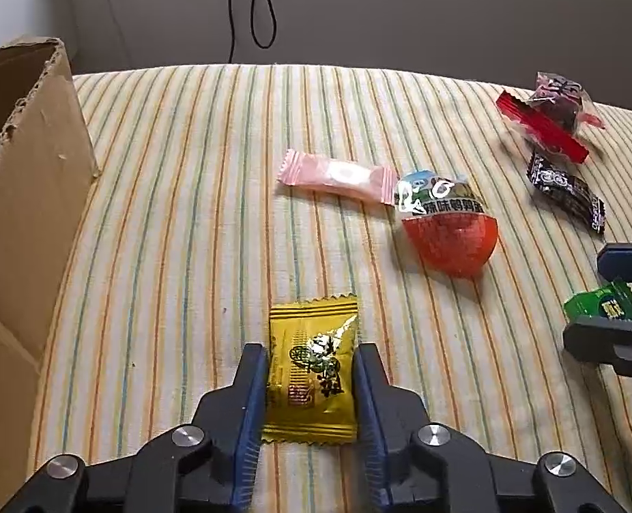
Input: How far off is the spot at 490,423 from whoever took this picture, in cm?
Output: About 11.9 cm.
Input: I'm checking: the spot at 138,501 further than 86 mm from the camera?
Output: No.
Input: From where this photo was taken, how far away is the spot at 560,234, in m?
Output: About 0.170 m.
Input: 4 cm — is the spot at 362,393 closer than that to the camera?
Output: No.
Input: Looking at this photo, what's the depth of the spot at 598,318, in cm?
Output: About 12.3 cm.
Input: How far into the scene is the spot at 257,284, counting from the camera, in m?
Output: About 0.141 m.
